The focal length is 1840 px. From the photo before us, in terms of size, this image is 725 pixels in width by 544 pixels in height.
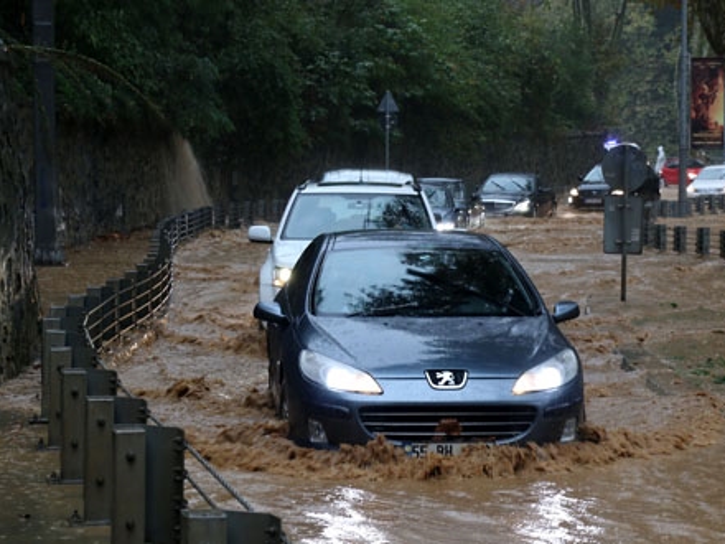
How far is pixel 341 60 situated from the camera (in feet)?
172

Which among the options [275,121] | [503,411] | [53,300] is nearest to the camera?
[503,411]

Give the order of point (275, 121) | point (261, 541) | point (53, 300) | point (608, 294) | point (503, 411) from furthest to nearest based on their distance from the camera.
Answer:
1. point (275, 121)
2. point (608, 294)
3. point (53, 300)
4. point (503, 411)
5. point (261, 541)

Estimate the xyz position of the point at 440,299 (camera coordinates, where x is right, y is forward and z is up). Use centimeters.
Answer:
(49, 1164, -17)

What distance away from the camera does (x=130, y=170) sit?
3773cm

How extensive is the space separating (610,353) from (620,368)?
1.24 m

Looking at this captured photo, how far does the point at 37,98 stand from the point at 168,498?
1827cm

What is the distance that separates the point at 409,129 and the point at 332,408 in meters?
50.6

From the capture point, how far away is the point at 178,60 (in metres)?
38.5

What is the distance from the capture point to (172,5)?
3633 cm

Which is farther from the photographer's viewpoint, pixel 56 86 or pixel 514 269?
pixel 56 86

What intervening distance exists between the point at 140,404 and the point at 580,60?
6902 cm

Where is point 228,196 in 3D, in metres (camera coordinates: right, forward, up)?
(-3.61, 49.74, 2.02)

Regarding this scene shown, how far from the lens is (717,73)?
45.1 m

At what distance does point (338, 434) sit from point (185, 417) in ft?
10.2

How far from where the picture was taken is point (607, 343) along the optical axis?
1868cm

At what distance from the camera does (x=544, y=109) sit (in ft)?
239

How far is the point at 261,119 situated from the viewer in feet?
154

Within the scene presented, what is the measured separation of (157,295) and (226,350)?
8.05 ft

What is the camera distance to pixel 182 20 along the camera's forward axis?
41650 mm

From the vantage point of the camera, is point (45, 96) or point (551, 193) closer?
point (45, 96)

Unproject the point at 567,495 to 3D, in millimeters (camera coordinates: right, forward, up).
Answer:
(1110, 9951, -1208)

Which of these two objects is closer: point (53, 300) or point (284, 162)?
point (53, 300)
